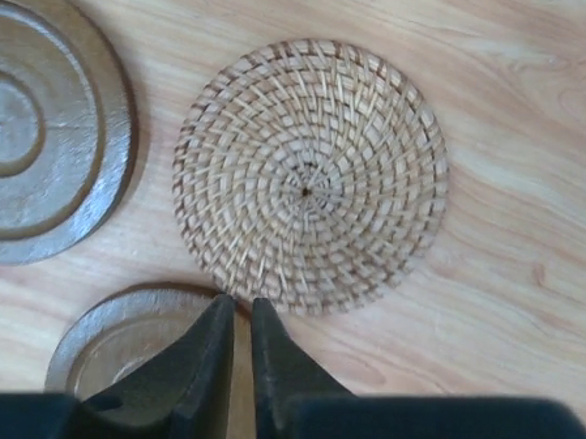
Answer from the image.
**Question:** Give me the width of the tan woven coaster @ (312,158), please. Measure in cm. Tell me briefly.
**Answer:** I'd say 10.6 centimetres.

**Question:** How far does the camera sit from the tan woven coaster @ (312,158), in cm? Tell me briefly.
**Answer:** The depth is 19.5 centimetres.

